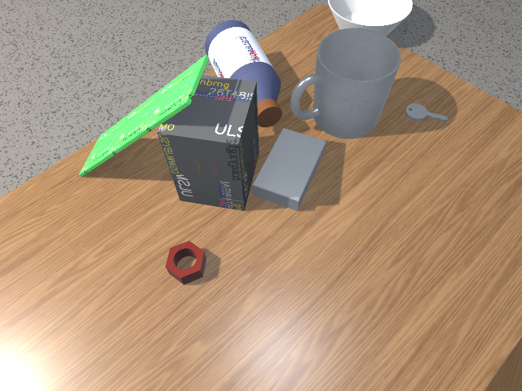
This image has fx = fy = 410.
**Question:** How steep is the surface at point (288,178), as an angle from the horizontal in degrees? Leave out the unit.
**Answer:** 0

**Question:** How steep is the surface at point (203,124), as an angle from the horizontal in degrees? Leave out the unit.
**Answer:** 0

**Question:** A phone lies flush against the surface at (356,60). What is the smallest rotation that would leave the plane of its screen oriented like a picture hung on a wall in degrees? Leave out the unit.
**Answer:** 3

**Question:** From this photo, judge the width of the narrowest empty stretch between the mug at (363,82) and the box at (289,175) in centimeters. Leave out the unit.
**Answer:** 1.6

